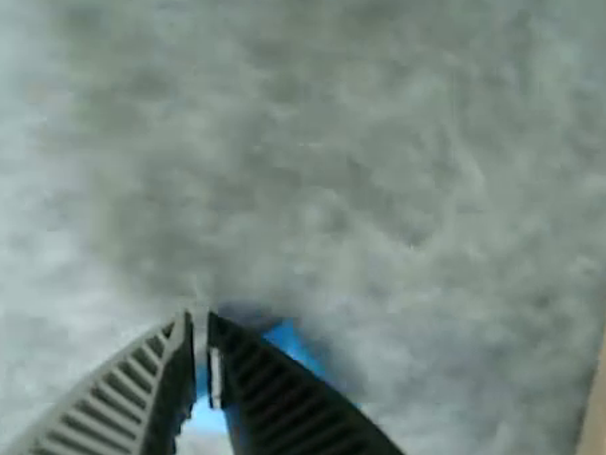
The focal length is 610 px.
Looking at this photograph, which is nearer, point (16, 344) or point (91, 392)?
point (91, 392)

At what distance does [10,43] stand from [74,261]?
0.04 meters

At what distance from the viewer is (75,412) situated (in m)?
0.09

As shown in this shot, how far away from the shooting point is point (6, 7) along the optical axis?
99 millimetres

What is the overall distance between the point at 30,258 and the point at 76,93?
0.04 meters

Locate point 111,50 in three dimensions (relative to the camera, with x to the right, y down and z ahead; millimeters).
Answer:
(-33, -31, 104)

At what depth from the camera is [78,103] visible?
0.11 metres

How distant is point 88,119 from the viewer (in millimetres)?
110

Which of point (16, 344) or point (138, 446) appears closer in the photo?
point (138, 446)

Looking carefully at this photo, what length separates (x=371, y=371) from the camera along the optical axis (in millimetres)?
149

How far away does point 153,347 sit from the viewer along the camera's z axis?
0.366 feet

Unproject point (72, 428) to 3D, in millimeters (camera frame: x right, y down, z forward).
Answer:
(-35, 31, 90)

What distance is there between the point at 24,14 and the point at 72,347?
0.07 m

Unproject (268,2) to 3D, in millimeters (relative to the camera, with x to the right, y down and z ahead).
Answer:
(-6, -38, 103)

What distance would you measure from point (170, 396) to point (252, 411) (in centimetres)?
1.5

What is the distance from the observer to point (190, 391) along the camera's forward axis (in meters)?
0.12

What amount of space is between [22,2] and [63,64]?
1.1 cm

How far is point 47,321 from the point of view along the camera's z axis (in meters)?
0.13

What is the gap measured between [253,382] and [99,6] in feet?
0.23

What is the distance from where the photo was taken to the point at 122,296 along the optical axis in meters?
0.13
